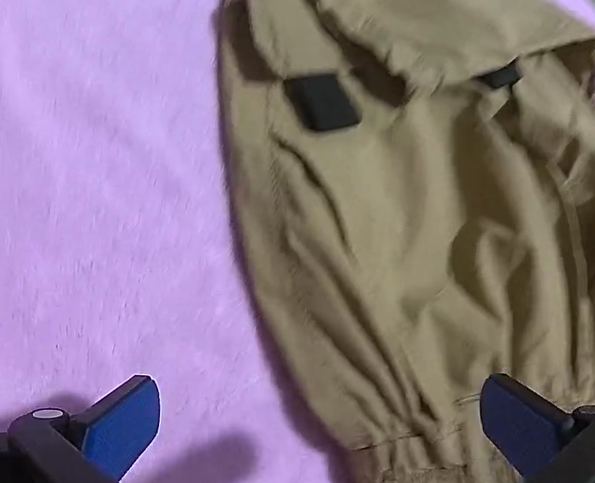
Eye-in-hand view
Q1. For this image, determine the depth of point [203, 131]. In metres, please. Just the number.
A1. 0.220

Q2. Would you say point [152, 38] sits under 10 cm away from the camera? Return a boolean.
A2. false

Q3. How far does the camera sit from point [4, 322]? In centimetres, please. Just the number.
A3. 15.9

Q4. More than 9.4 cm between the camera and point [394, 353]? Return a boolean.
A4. true

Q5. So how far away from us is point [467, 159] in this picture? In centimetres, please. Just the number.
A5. 27.1

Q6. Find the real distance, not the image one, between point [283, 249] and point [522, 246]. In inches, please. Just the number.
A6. 4.8

